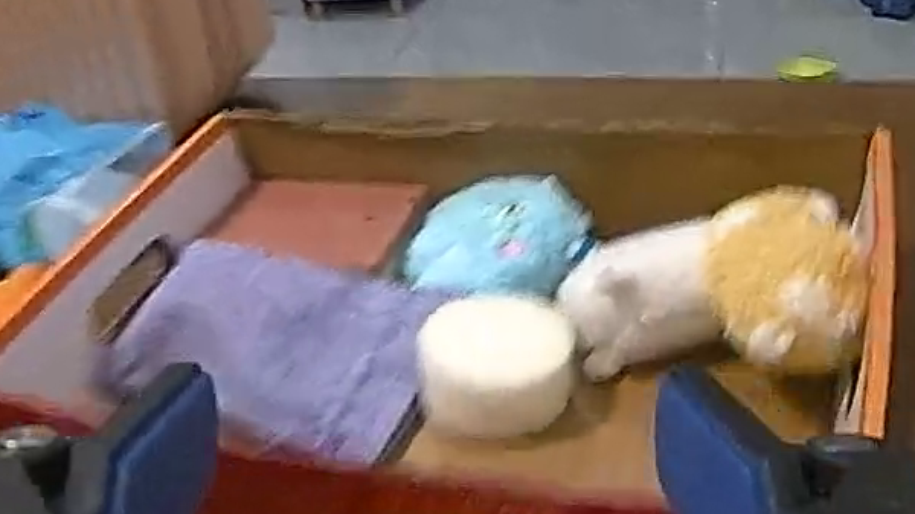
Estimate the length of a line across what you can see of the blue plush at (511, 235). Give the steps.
Real size ≈ 8.0 cm
Edge pixels: (419, 231), (591, 240)
Apparent size = √((591 − 419)² + (240 − 231)²) = 172 px
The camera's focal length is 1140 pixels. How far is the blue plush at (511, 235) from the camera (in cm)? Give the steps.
Depth = focal length × real size / apparent size = 1140 × 8.0 / 172 = 53.0 cm
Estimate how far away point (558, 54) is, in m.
2.657
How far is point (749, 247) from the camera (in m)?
0.421
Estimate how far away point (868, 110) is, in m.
0.627
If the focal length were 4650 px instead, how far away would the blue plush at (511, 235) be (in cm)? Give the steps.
Depth = focal length × real size / apparent size = 4650 × 8.0 / 172 = 216.3 cm
